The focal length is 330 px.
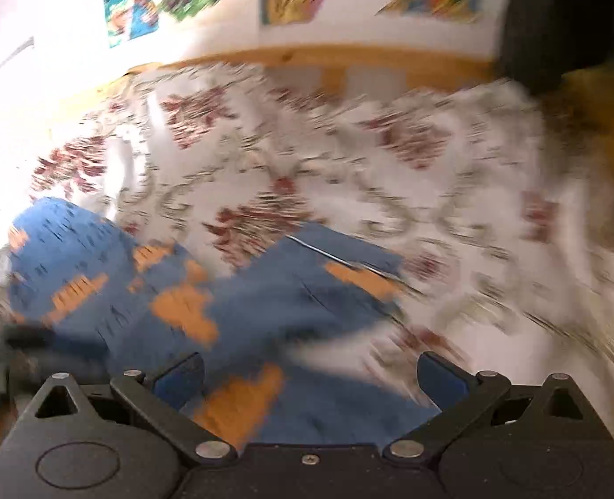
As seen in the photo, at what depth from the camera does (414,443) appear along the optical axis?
5.4cm

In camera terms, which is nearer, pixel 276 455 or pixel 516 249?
pixel 276 455

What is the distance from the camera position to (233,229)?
403 mm

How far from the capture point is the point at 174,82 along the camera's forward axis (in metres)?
0.591

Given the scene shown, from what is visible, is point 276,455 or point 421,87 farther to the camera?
point 421,87

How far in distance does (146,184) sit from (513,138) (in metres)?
0.560

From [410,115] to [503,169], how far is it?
7.40 inches

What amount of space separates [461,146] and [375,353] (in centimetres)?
32.1

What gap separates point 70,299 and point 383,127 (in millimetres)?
472

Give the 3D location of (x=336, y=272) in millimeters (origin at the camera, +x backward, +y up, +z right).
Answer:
(-300, -21, 27)

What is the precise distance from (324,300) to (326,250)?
79mm

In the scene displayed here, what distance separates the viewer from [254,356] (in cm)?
23.0

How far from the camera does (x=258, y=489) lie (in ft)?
0.142

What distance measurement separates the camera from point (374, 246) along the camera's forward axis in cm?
33.8

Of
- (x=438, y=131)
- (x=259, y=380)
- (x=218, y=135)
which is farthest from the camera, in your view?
(x=218, y=135)

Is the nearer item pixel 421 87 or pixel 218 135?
pixel 218 135

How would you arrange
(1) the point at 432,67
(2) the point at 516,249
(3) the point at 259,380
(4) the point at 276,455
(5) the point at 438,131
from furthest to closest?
1. (1) the point at 432,67
2. (5) the point at 438,131
3. (2) the point at 516,249
4. (3) the point at 259,380
5. (4) the point at 276,455

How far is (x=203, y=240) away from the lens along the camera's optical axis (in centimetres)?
38.9

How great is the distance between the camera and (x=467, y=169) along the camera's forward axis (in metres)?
0.384

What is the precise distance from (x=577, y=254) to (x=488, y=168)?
200 mm

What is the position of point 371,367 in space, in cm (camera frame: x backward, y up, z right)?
(-22.3, -8.4, 4.6)

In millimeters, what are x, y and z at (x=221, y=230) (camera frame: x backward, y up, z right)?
(-404, 24, -107)

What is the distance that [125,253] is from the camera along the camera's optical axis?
36.2 centimetres
